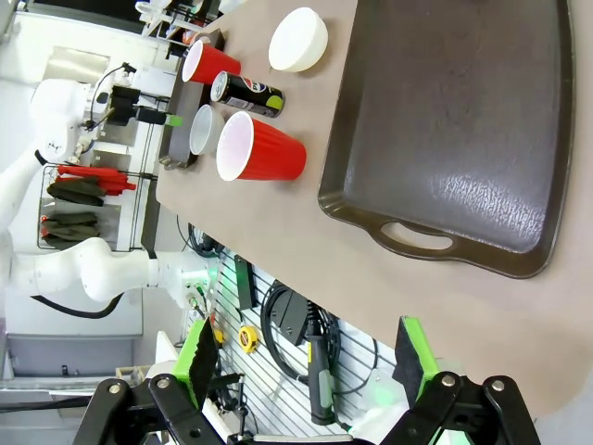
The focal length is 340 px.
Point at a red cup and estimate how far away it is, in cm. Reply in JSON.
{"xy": [254, 150], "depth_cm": 42.1}
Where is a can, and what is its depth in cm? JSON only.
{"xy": [237, 92], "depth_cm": 49.4}
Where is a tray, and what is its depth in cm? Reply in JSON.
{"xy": [451, 134], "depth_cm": 31.5}
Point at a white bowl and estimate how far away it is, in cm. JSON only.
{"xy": [299, 41], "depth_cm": 44.9}
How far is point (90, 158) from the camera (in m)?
3.47
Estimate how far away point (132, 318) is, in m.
4.32
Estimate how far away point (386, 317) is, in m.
0.37
